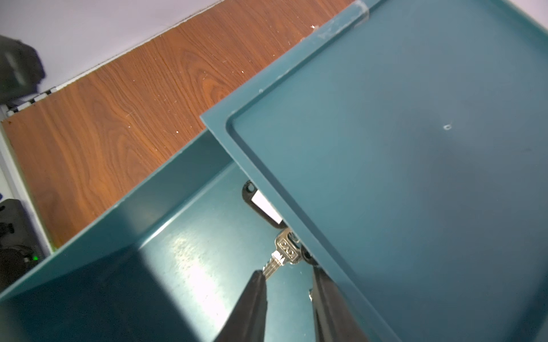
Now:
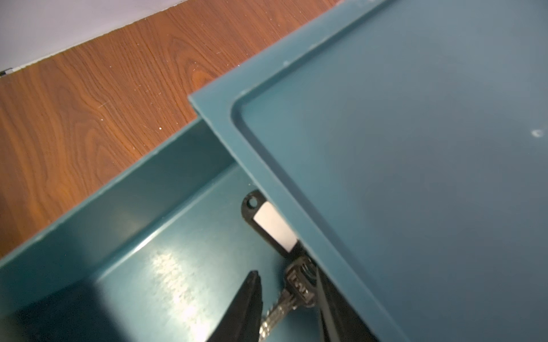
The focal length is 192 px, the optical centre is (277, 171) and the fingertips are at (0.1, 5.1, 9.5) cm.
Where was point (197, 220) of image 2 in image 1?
[209, 202]
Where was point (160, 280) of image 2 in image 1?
[185, 246]
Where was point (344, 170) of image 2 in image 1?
[311, 164]
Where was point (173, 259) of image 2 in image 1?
[193, 231]
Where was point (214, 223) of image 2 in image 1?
[221, 205]
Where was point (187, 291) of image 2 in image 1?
[204, 253]
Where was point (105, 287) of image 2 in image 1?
[146, 251]
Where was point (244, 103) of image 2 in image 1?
[234, 118]
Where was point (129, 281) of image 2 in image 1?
[162, 247]
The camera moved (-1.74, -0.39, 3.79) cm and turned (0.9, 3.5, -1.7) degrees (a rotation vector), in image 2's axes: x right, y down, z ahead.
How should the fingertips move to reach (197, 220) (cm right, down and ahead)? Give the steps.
Same point in image 1: (209, 202)
Lens distortion: small
Without the rotation = (209, 202) rotated by (-0.9, -3.5, 1.7) degrees = (194, 204)
Parallax in y = 204 − 220 = -16 px
Pixels from centre = 204 − 171 = 33 px
Depth = (focal length × move down − pixels from centre × move ahead) ÷ parallax = (192 × (-0.39) − 33 × 3.79) ÷ (-16) = (-74.88 − 125.07) ÷ (-16) = -199.95 ÷ (-16) = 12.5 cm
Right of the camera ≈ -5.2 cm
Down from the camera ≈ 3.0 cm
From the fingertips = (right, down, depth) − fingertips = (-5.2, 3.0, 12.5) − (0.1, 5.1, 9.5) = (-5.3, -2.1, 3.0) cm
Would the fingertips close on that exact spot? no
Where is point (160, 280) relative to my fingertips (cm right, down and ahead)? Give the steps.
Same point in image 1: (185, 246)
Lens distortion: small
Without the rotation = (185, 246) rotated by (-0.9, -3.5, 1.7) degrees = (167, 249)
Parallax in y = 249 − 280 = -31 px
Pixels from centre = 249 − 171 = 78 px
Depth = (focal length × move down − pixels from centre × move ahead) ÷ parallax = (192 × (-0.39) − 78 × 3.79) ÷ (-31) = (-74.88 − 295.62) ÷ (-31) = -370.5 ÷ (-31) = 12.0 cm
Right of the camera ≈ -7.3 cm
Down from the camera ≈ 6.4 cm
From the fingertips = (right, down, depth) − fingertips = (-7.3, 6.4, 12.0) − (0.1, 5.1, 9.5) = (-7.4, 1.3, 2.5) cm
Would the fingertips close on that exact spot? no
